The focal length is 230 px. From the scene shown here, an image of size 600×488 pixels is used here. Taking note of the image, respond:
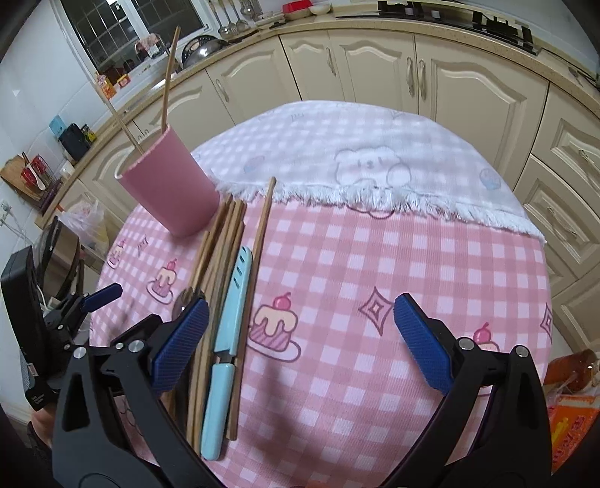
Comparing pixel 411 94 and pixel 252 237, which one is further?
pixel 411 94

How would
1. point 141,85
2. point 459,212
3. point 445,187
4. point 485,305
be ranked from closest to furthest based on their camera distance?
1. point 485,305
2. point 459,212
3. point 445,187
4. point 141,85

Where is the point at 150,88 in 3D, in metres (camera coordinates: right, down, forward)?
(-1.024, -0.964, 1.096)

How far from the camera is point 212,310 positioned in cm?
17.8

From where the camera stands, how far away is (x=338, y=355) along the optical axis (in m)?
0.140

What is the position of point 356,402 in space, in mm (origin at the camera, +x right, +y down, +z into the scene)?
(35, 112, 118)

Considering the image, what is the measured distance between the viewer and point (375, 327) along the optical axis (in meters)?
0.144

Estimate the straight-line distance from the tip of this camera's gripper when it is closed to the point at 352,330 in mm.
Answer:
50

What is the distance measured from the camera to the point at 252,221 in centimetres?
23.1

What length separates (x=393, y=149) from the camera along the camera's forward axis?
0.745 feet

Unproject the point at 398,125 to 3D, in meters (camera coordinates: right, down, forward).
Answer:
(0.120, -0.131, 0.250)

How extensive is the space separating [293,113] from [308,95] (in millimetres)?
1025

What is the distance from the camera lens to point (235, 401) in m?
0.135

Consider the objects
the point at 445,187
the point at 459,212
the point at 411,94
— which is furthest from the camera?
the point at 411,94

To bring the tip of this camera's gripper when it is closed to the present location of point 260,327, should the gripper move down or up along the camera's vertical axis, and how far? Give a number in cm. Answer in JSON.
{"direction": "down", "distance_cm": 3.8}

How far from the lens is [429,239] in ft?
0.544

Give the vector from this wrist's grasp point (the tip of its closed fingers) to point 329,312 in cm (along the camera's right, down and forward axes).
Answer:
(1.9, 2.2, 3.0)

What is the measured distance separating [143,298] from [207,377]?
0.138 m

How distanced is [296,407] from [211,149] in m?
0.369

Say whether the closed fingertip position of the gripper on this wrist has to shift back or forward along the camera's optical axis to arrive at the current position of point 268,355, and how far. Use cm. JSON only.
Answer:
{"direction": "forward", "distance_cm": 2.4}

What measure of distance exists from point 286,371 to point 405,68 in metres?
0.816

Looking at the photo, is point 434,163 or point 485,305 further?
point 434,163

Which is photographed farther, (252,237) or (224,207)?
(224,207)

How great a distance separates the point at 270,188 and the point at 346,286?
13.2cm

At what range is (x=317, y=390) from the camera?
0.129 meters

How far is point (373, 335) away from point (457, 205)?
0.129 meters

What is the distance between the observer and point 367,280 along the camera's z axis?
165mm
